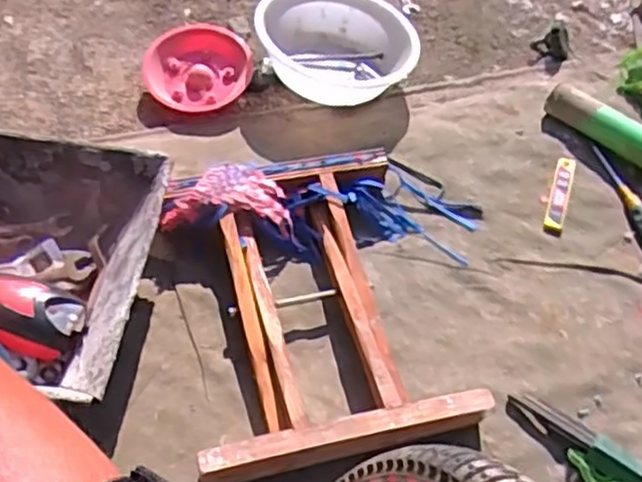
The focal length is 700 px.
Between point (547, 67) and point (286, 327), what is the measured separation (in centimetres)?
63.7

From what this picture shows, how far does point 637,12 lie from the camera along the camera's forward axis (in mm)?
1203

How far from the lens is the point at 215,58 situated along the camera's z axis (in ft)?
3.659

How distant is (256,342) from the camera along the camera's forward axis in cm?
79.3

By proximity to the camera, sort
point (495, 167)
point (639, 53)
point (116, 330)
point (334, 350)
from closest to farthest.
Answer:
point (116, 330) < point (334, 350) < point (495, 167) < point (639, 53)

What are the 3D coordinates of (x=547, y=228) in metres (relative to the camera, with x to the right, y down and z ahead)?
(0.303, -0.017, 0.952)

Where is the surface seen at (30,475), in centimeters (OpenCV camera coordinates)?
(-8.9, 7.2, 21.3)

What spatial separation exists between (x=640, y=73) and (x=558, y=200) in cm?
28.2

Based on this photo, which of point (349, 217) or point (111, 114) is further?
point (111, 114)

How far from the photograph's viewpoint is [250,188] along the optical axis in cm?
89.2

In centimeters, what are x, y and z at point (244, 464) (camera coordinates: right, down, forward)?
(-7.6, 22.3, 70.3)

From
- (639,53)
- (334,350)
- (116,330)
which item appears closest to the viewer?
(116,330)

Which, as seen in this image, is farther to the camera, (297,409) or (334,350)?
(334,350)

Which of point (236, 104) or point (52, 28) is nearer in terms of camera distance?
point (236, 104)

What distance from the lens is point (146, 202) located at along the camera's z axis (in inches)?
32.65

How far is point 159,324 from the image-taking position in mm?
836

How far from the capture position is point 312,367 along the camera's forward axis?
826mm

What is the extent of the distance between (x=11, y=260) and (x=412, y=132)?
0.579 metres

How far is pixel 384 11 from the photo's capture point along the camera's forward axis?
1.110 meters

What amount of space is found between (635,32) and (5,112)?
1021 mm

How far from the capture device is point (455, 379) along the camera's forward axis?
0.824 meters

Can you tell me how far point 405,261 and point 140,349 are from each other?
351 mm

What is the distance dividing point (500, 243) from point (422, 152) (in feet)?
0.588
